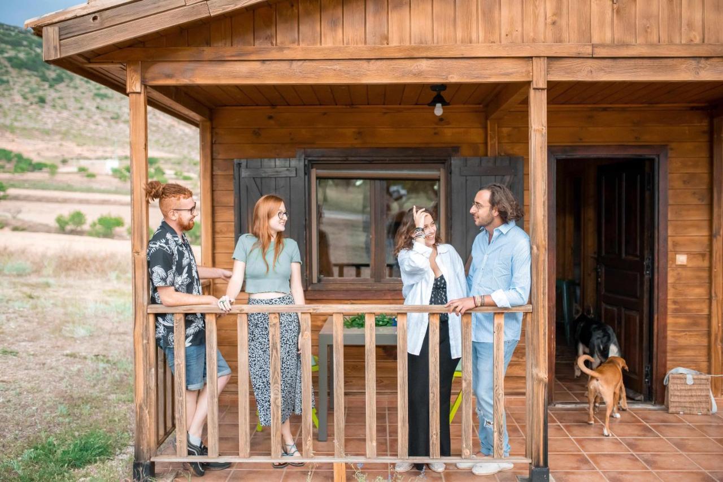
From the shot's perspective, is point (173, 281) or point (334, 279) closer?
point (173, 281)

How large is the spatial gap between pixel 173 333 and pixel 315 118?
238 centimetres

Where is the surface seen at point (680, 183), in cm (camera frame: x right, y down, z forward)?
(268, -48, 500)

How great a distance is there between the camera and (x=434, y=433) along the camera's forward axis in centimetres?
336

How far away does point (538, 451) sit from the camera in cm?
341

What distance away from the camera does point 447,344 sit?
3455 mm

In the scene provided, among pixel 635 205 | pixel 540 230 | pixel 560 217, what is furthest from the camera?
pixel 560 217

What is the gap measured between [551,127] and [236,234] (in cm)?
278

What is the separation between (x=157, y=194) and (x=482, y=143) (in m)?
2.84

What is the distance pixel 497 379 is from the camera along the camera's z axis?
3.34 meters

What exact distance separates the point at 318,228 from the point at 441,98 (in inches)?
62.5

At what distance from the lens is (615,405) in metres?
4.56

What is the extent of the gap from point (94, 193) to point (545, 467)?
20172 millimetres

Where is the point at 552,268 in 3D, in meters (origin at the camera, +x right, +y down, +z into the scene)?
(1.66, 0.24, 5.16)

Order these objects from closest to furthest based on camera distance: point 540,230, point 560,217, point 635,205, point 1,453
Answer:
point 540,230 → point 1,453 → point 635,205 → point 560,217

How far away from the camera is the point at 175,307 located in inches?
133

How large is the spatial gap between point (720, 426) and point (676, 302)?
1051 mm

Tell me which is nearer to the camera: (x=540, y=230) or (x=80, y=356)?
(x=540, y=230)

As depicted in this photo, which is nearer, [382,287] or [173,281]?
[173,281]

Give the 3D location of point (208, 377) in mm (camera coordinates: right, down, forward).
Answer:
(-884, 788, 3439)

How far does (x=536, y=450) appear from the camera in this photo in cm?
341

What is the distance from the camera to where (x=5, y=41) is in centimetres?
2659

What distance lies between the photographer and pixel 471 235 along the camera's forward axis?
4883mm
